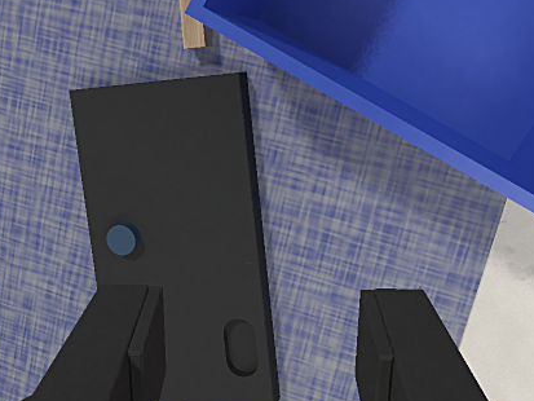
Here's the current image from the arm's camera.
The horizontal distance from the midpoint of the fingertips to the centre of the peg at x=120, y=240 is 11.3 cm.
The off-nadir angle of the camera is 18 deg.
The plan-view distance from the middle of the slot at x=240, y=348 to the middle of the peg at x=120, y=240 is 7.6 cm.
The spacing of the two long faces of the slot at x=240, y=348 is 1.6 cm.
